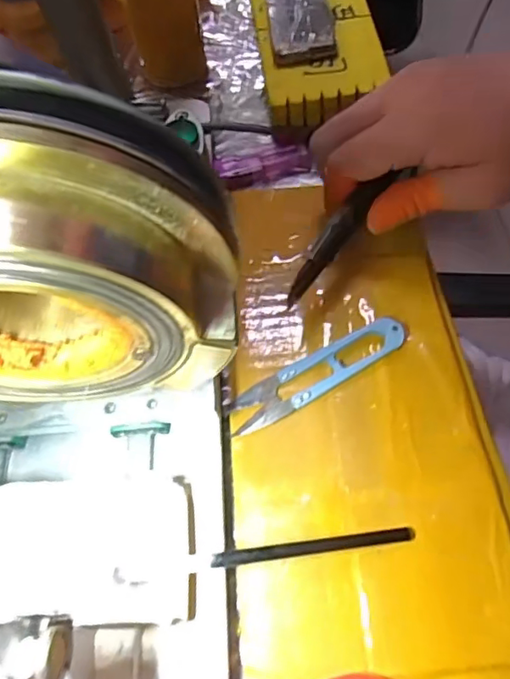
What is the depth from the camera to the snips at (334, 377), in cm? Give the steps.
Edge pixels: (232, 433), (406, 332)
True size parallel to the image plane ≈ 10.6 cm
Apparent size = √((406 − 232)² + (433 − 332)²) = 201 px
Focal length ≈ 550 px
Depth = focal length × true size / apparent size = 550 × 10.6 / 201 = 29.0 cm
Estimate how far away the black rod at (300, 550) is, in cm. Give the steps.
Edge pixels: (210, 563), (414, 532)
True size parallel to the image plane ≈ 8.9 cm
Apparent size = √((414 − 210)² + (563 − 532)²) = 206 px
Depth = focal length × true size / apparent size = 550 × 8.9 / 206 = 23.8 cm
